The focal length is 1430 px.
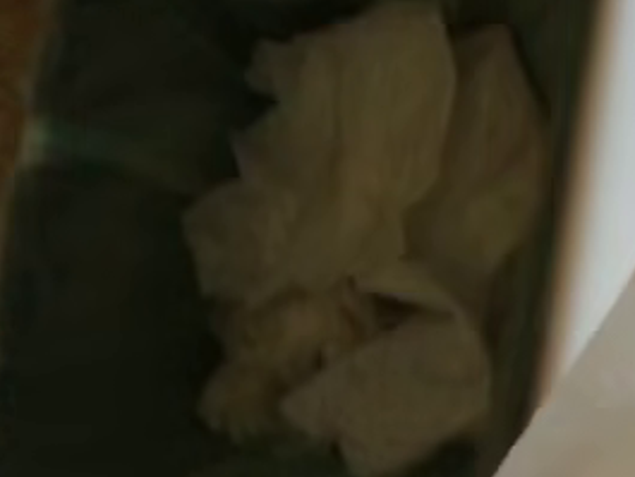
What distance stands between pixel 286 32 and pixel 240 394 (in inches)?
9.28

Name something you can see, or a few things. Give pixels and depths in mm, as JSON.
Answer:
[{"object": "trash bin", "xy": [262, 221], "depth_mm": 906}]

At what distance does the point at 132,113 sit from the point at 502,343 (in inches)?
10.03

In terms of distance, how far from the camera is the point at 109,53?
2.592 ft

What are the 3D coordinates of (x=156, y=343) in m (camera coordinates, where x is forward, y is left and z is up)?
(0.906, 0.098, -0.066)

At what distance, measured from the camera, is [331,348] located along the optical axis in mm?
926

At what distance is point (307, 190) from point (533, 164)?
0.14m

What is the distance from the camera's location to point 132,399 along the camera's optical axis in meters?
0.88

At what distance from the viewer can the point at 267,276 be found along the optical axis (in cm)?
92.2

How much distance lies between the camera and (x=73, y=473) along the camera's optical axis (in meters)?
0.79

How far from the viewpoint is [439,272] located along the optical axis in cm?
89.1

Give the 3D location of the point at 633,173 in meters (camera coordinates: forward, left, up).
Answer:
(0.224, -0.050, 0.010)

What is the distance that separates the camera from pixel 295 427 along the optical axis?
0.93m

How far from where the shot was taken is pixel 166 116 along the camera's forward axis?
0.86m

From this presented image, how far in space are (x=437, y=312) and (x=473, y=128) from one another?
11.7 cm
